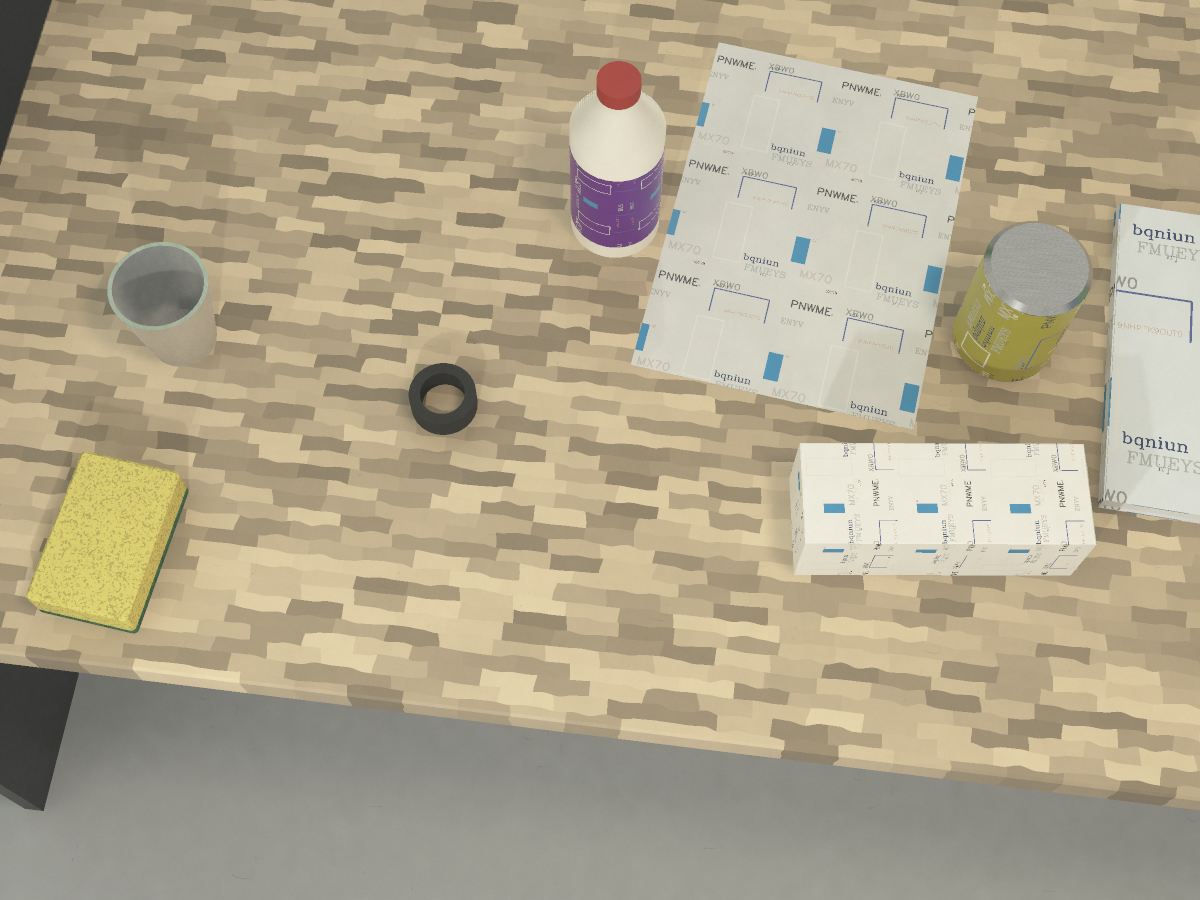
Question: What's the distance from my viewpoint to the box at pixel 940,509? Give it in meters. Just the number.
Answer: 1.08

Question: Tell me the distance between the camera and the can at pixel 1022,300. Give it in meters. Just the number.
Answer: 1.09

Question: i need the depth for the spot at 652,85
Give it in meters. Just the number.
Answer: 1.29

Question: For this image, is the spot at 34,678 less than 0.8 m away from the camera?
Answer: No

